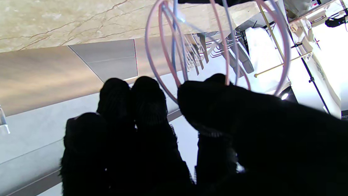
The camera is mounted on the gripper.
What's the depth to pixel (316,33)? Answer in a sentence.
The distance from the camera to pixel (316,33) is 99.9 inches.
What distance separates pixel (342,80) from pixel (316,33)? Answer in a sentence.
The straight-line distance between pixel (342,80) and pixel (316,33) is 32.2 inches.
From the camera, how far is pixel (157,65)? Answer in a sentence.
Pixel (157,65) appears at a camera distance of 25.4 inches.
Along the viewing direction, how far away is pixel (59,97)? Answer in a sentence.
The distance between the camera and pixel (59,97) comes out to 16.3 inches.
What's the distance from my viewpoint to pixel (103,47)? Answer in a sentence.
Pixel (103,47) lies at roughly 20.2 inches from the camera.
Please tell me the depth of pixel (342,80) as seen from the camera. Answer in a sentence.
The distance between the camera and pixel (342,80) comes out to 104.1 inches.
